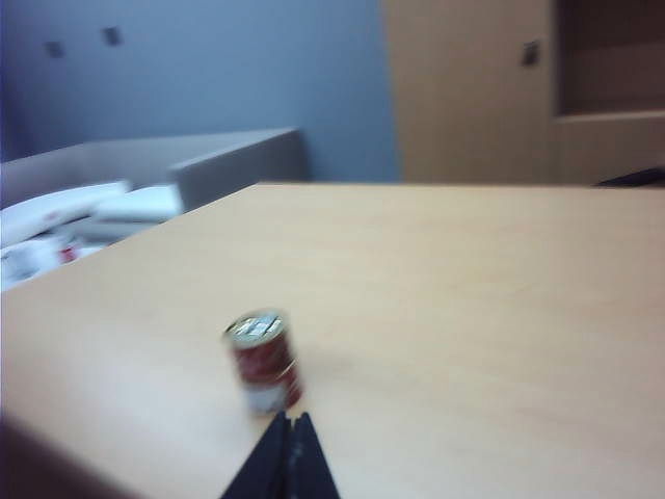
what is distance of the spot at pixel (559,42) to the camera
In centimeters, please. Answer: Looks like 144.6 centimeters.
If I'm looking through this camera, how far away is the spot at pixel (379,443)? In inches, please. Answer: The spot at pixel (379,443) sits about 14.4 inches away.
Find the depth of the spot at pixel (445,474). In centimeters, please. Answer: I'd estimate 33.0 centimeters.
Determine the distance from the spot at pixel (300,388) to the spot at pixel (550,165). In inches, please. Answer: My estimate is 52.2 inches.
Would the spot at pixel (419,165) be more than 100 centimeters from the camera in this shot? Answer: yep
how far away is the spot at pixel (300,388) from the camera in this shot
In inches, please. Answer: The depth is 17.1 inches.
